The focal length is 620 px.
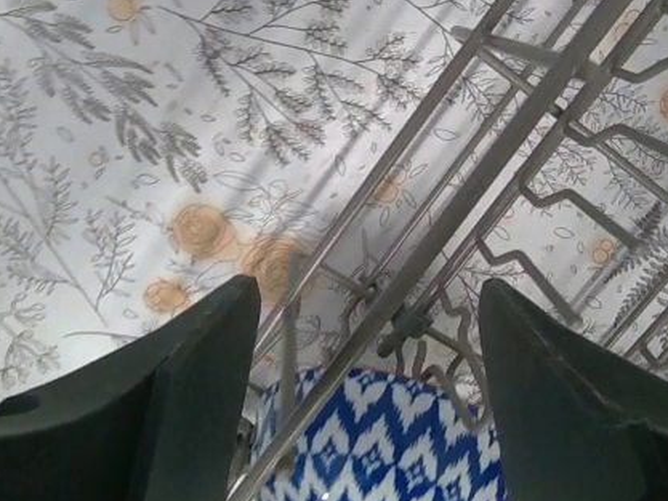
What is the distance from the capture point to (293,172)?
28.8 cm

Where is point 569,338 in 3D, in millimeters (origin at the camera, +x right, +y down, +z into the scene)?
(39, 15, 103)

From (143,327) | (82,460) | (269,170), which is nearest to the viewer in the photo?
(82,460)

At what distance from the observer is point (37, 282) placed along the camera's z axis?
1.009ft

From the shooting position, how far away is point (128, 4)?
0.849 ft

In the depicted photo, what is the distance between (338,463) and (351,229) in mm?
117

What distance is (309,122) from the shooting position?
0.28 meters

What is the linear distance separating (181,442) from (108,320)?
0.23 meters

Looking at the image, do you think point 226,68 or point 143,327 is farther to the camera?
point 143,327

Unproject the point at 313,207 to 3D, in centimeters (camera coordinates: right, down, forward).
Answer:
(-0.9, -2.1, 29.5)

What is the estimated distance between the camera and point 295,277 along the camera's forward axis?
0.31 m

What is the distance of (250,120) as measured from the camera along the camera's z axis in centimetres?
27.9

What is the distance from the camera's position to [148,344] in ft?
0.34

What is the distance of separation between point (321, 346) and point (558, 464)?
0.788 feet

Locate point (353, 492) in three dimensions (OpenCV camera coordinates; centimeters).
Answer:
(0.7, 8.1, 21.4)

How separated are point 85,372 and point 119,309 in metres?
0.23

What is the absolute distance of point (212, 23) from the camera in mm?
262

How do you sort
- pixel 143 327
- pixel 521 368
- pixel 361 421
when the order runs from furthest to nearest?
1. pixel 143 327
2. pixel 361 421
3. pixel 521 368

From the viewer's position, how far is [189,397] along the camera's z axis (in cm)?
10.2

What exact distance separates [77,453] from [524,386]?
7.1cm

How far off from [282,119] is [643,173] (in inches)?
6.87

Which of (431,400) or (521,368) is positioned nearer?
(521,368)

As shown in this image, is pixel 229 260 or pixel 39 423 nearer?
pixel 39 423
